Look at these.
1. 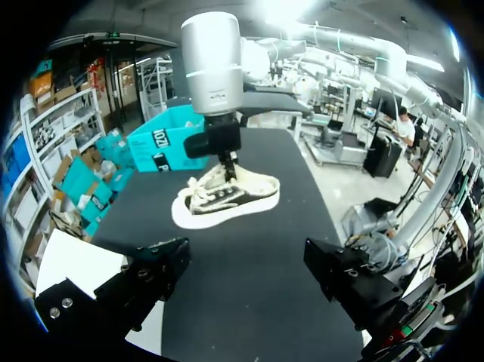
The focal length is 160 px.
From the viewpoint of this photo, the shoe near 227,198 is 33.2 cm away.
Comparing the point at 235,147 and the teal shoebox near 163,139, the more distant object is the teal shoebox near 163,139.
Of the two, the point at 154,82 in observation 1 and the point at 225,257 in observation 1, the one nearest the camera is the point at 225,257 in observation 1.
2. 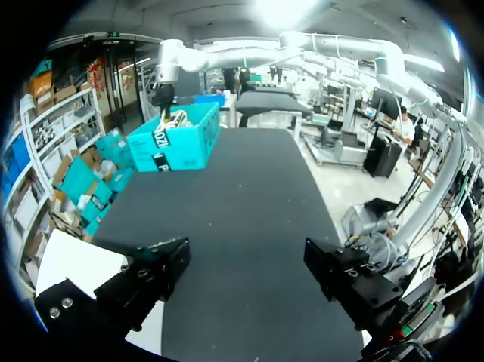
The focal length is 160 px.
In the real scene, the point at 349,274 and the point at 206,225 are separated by 34.4 cm, point to point.
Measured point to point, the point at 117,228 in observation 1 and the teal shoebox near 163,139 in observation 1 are 31.1 cm apart.
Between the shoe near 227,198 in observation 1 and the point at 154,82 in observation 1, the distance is 413.3 cm.
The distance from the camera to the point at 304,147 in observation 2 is 224.1 cm.
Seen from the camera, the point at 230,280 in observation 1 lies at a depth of 26.2 cm.
